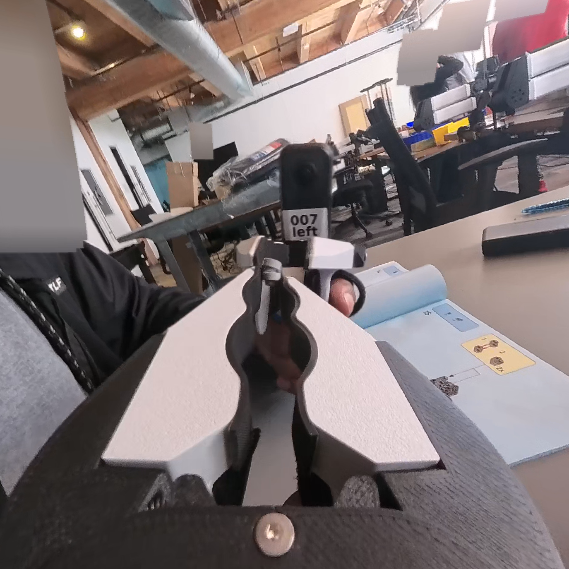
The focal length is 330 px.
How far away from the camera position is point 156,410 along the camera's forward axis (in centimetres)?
7.1

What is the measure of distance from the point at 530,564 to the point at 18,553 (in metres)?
0.079

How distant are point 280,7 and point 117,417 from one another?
20.978ft

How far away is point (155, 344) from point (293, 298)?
50 millimetres

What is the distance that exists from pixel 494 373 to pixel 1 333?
373 mm

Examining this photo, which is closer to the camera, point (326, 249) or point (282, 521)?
point (282, 521)

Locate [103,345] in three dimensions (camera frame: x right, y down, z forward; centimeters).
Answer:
(-19.2, 6.6, 34.2)

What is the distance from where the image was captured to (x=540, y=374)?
24.2 cm

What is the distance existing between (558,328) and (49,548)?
13.77 inches

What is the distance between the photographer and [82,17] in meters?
4.330

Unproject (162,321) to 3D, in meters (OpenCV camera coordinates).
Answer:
(-0.155, 0.049, 0.414)

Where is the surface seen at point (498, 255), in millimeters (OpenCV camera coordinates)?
(268, -34, 432)

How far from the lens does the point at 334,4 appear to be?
16.704 feet

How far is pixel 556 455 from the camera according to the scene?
0.187 meters

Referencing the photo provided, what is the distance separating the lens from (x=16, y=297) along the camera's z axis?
267mm

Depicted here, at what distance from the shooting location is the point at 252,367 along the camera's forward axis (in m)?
0.374

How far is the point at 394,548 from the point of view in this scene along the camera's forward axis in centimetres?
4.7

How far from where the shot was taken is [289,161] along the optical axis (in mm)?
280

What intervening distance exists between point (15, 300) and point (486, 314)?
42.2cm
